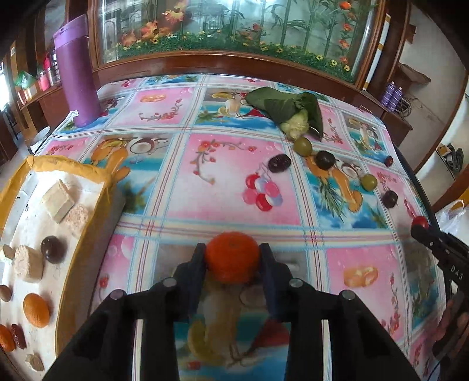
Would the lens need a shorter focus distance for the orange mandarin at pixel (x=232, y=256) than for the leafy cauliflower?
yes
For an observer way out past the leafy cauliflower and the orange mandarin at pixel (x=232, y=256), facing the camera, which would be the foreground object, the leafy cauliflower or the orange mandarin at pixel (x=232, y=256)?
the leafy cauliflower
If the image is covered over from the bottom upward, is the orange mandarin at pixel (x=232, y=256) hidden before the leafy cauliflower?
yes
